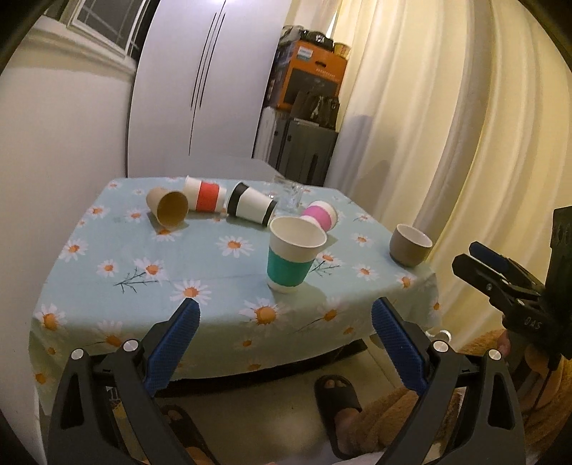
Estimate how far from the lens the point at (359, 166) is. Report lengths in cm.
I'd say 117.3 centimetres.

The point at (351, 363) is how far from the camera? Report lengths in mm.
Depth: 659 millimetres.

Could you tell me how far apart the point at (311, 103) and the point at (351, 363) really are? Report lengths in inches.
Best guess: 54.6 inches.

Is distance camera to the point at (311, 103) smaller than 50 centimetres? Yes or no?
No.

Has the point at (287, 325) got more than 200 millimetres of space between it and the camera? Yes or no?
Yes.

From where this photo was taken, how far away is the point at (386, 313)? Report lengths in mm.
Looks like 95 millimetres.

